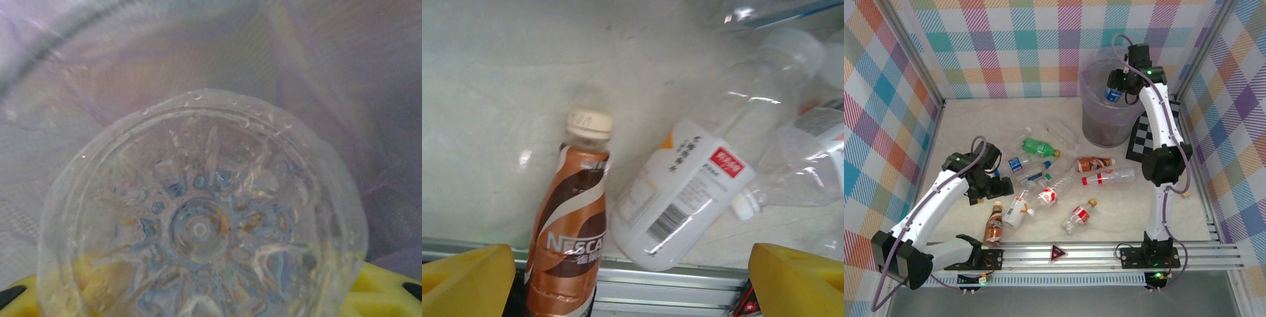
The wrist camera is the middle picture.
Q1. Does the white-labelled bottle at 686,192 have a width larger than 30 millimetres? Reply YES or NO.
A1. YES.

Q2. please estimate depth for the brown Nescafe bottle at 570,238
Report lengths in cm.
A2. Close to 17.9 centimetres.

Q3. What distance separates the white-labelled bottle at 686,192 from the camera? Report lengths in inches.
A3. Its depth is about 6.5 inches.

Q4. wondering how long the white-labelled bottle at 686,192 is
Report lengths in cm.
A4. I'd put the white-labelled bottle at 686,192 at 21.9 centimetres.

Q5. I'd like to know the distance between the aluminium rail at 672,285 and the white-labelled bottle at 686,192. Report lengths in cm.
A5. It comes to 16.0 centimetres.

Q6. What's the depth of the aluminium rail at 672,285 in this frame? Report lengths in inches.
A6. 10.9 inches, roughly.

